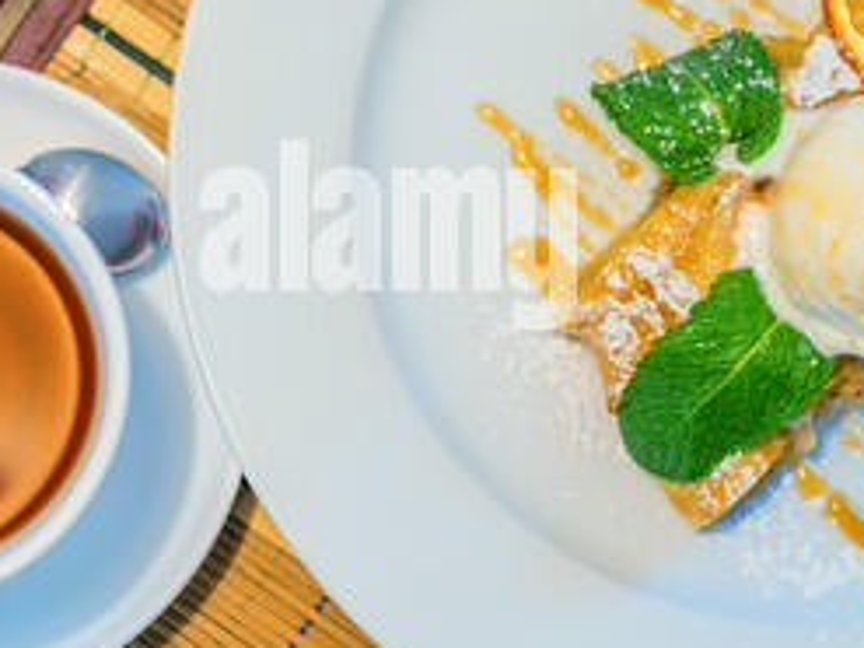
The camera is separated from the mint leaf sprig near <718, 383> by 46 centimetres.
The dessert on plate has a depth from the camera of 45 centimetres.
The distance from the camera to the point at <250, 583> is 47 centimetres.
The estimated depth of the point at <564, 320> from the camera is 48 centimetres.
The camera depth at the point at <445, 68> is 48 centimetres.
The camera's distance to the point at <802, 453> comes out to 48 centimetres.
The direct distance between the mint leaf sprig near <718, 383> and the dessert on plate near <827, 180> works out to 5 centimetres.
